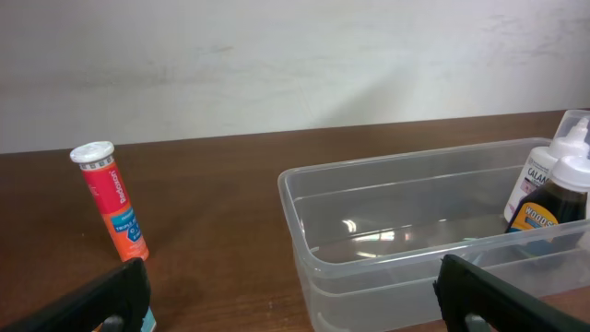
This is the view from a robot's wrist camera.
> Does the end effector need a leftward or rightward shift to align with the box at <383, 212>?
Right.
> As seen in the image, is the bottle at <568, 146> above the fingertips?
Yes.
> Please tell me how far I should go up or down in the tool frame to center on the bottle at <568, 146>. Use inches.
Down: 1.4 in.
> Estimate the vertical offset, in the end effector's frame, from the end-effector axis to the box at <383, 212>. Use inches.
Down: 5.0 in.
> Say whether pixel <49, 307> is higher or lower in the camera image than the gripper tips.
Lower.
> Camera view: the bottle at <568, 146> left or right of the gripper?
Right.
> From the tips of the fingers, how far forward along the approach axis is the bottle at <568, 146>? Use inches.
7.7 in.
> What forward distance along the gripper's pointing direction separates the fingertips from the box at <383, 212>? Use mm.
216 mm.
